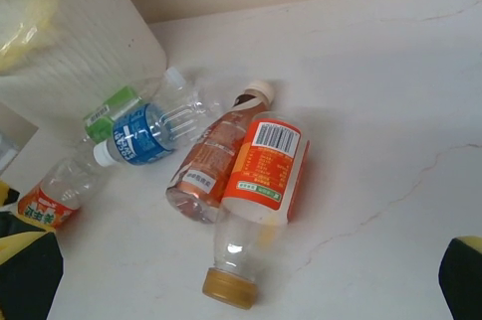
Which side of the frame, right or left, is free of the bin seen at column 78, row 45?
right

If the image were mirrored left to right before planning, on which side, left or right, would the bin seen at column 78, row 45 appear?
right

